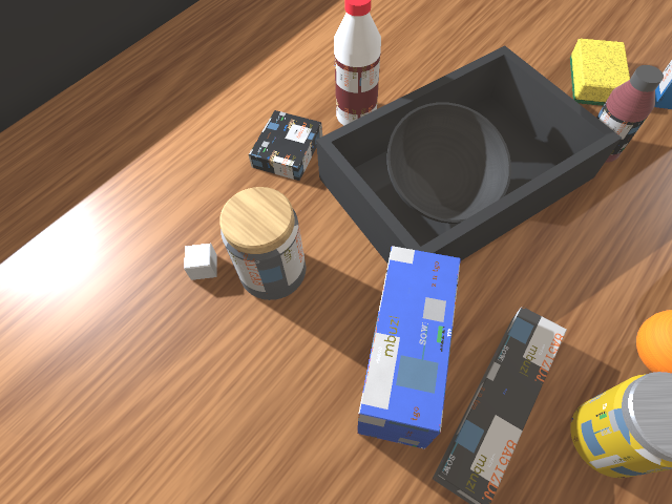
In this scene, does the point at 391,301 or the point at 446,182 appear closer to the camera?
the point at 391,301

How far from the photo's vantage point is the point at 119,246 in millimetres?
604

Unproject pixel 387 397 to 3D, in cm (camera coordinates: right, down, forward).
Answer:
(4.4, 12.2, 40.7)

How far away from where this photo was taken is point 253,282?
1.710 ft

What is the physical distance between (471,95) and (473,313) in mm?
319

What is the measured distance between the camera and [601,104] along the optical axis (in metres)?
0.696

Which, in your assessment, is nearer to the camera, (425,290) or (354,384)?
(425,290)

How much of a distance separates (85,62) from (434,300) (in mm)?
655

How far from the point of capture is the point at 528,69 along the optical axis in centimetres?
63.2

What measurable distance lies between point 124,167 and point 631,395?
63.8 centimetres

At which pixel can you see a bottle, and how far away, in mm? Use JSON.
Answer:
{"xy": [630, 105], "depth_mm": 570}

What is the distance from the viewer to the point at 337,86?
0.644 meters

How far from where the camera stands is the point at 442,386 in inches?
16.15

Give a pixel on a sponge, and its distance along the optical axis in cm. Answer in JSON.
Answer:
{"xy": [597, 69], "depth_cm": 68.6}

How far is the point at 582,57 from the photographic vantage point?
0.699 metres

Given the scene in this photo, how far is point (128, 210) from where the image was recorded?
24.81 inches

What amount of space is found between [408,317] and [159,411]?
0.278m

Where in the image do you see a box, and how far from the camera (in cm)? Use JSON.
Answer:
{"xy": [411, 349], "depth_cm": 42.7}

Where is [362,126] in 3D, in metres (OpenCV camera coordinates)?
(0.033, -0.153, 0.592)
